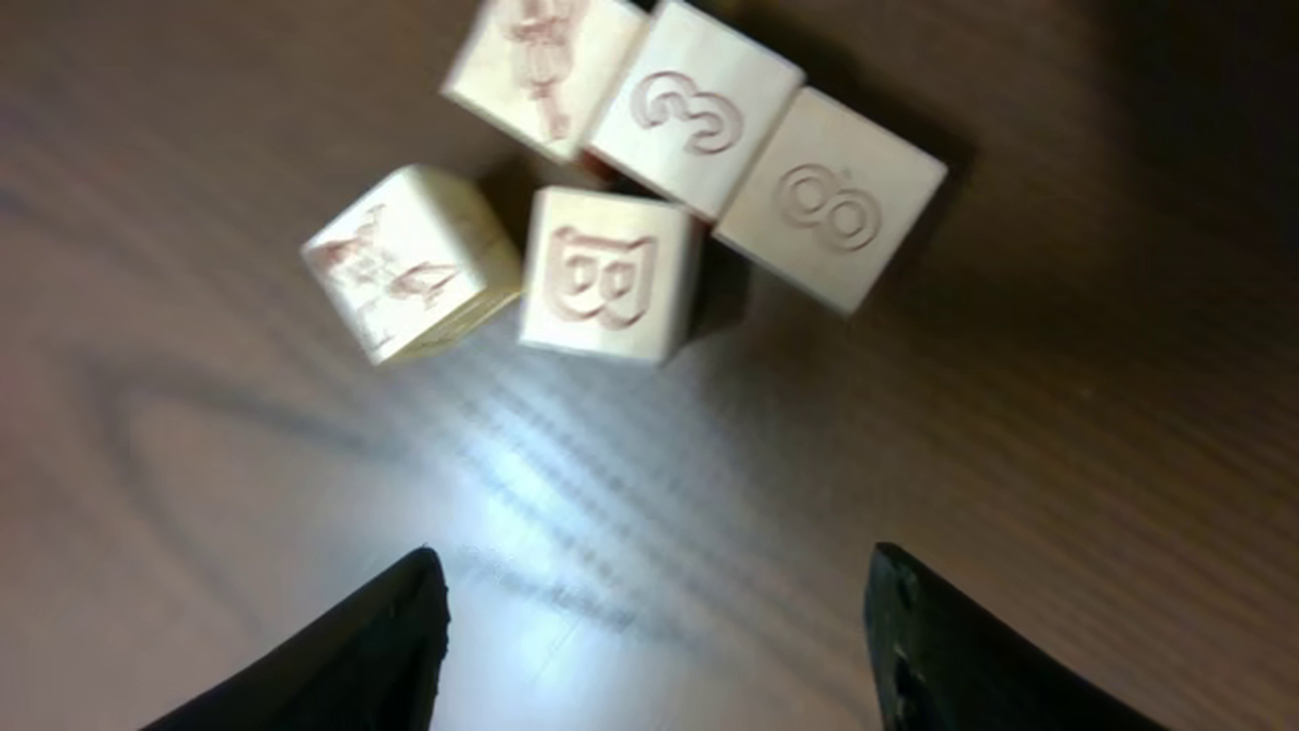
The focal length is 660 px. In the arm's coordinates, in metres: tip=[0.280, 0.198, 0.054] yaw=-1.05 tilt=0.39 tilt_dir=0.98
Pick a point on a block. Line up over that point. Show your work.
Block: at (841, 183)
Spot straight below the gripper: (692, 485)
Error right in the picture: about 0.029 m
Error up in the picture: about 0.065 m
Picture right, in the arm's axes = (cos(yaw), sin(yaw)) = (cos(-1.05), sin(-1.05)) = (0.498, -0.867)
Picture up, in the arm's axes = (-sin(yaw), cos(yaw)) = (0.867, 0.498)
Move = error right * picture right + error up * picture up = 0.029 * (0.498, -0.867) + 0.065 * (0.867, 0.498) = (0.071, 0.007) m
Goal = tip + move = (0.280, 0.198) + (0.071, 0.007) = (0.351, 0.205) m
Distance to move = sqrt(0.071^2 + 0.007^2) = 0.071 m
Lined up already (within 0.02 m)? 0.071 >= 0.02, so no
